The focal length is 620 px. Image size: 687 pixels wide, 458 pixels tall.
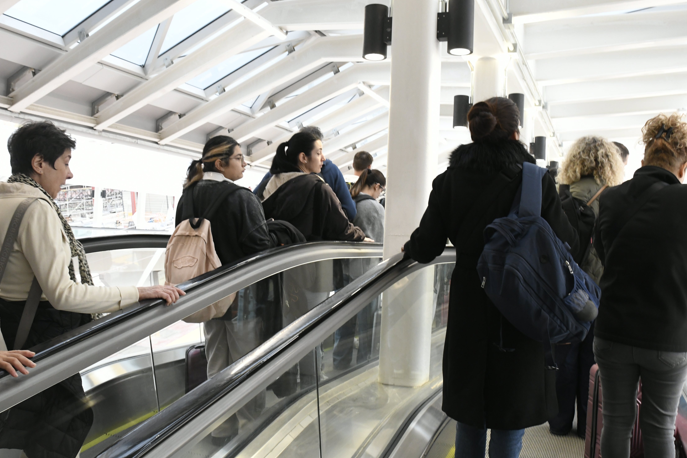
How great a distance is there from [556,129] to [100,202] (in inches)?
511

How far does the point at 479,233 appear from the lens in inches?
90.5

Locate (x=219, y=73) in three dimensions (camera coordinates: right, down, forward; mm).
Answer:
(-2721, -3402, 13392)

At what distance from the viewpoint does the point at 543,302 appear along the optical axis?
6.92ft

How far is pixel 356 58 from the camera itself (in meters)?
12.0

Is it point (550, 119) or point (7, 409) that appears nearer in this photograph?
point (7, 409)

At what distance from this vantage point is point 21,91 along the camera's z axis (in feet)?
33.1

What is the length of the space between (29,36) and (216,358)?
824 centimetres

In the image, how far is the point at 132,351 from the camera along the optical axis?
259cm

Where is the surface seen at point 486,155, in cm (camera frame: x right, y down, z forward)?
(52, -27, 228)

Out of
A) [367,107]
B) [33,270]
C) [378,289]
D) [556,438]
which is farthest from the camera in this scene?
[367,107]

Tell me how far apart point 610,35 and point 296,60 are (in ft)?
19.5

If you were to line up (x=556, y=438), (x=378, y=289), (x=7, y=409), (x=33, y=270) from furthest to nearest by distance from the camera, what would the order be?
(x=556, y=438), (x=378, y=289), (x=33, y=270), (x=7, y=409)

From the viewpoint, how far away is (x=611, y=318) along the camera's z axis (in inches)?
91.0

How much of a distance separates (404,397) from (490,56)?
5.90 m

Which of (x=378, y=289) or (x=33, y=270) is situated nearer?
(x=33, y=270)

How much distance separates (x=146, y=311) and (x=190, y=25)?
9620 mm

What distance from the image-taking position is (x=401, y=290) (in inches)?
129

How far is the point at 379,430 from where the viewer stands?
2.70 m

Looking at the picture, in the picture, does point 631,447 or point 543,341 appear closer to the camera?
point 543,341

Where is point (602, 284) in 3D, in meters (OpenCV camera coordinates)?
(0.97, 0.21, 2.36)

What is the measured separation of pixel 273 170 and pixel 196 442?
10.2 feet

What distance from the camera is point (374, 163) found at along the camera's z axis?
25540mm
